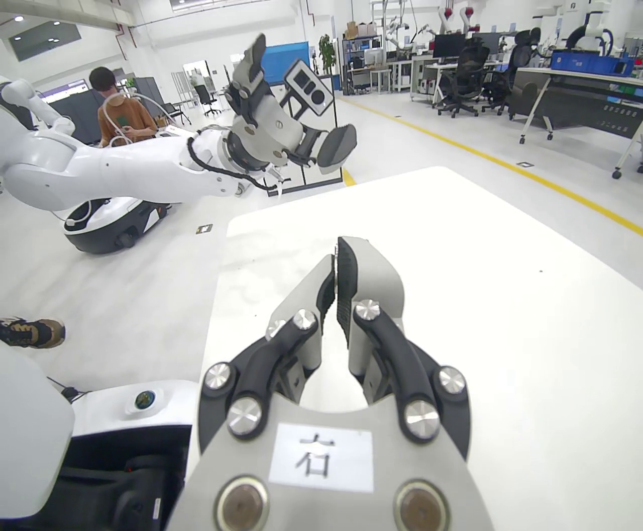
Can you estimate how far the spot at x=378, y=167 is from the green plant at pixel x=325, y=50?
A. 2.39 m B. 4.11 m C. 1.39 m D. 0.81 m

B

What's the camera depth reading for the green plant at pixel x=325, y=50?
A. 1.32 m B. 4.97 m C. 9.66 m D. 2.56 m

B

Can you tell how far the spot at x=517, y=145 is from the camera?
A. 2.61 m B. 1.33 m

A

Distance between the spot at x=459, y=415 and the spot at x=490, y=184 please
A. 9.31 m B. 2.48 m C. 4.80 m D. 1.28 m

B

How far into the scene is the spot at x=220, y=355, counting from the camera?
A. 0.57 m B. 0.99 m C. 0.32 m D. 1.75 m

C

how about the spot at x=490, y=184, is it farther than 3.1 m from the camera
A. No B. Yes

A

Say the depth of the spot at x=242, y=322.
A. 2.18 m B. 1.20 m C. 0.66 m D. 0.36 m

D

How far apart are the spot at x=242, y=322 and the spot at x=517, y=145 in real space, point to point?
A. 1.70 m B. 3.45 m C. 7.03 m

B

